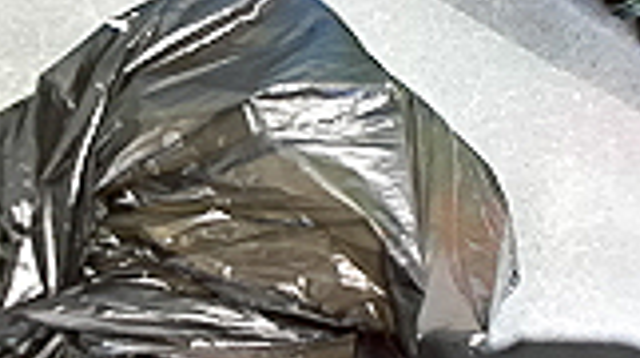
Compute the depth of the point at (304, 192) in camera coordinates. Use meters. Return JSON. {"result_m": 0.126}
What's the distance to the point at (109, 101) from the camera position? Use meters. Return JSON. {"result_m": 0.137}
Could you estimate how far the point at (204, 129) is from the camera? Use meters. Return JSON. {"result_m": 0.131}
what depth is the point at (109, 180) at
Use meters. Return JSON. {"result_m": 0.130}
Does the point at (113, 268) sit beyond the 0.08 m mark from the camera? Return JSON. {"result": true}
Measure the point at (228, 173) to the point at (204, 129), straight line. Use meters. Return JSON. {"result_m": 0.018}
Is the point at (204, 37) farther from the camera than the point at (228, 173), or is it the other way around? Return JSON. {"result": "point at (204, 37)"}
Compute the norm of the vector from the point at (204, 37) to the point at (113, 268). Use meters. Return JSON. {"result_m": 0.098}
